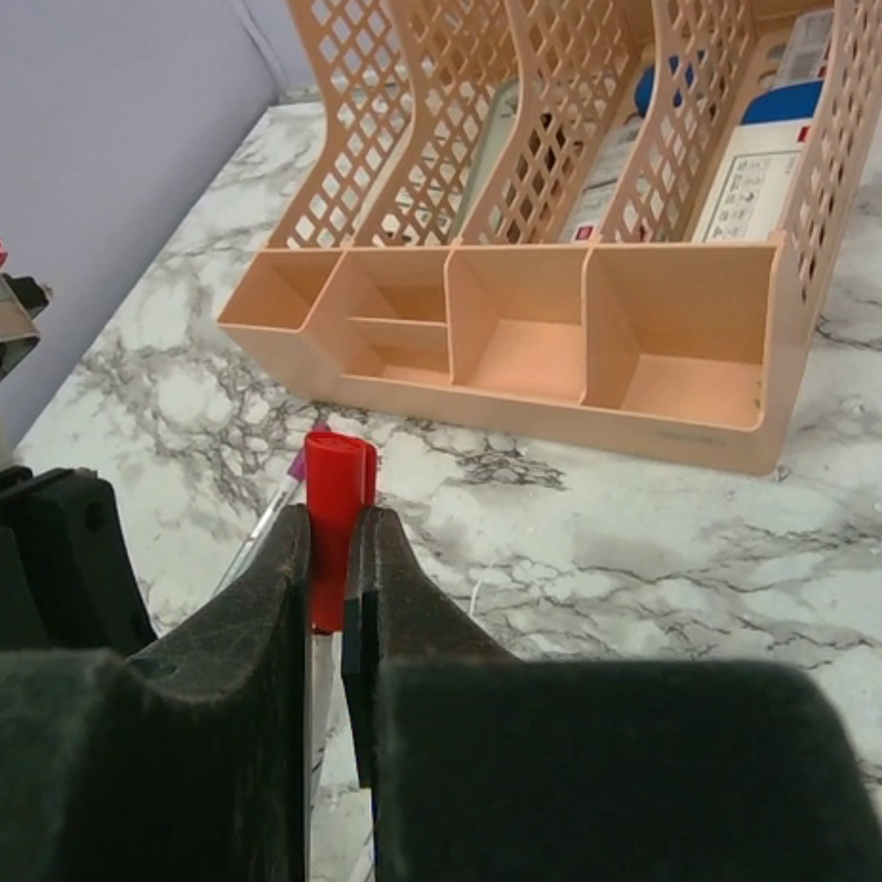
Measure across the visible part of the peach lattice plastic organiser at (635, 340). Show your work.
Real size ≈ 33.0 cm
Edges: (326, 136), (842, 223)
Size in the image = √((842 - 326)² + (223 - 136)²) = 523 px
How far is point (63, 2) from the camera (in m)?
0.70
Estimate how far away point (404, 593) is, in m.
0.10
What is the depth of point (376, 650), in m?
0.08
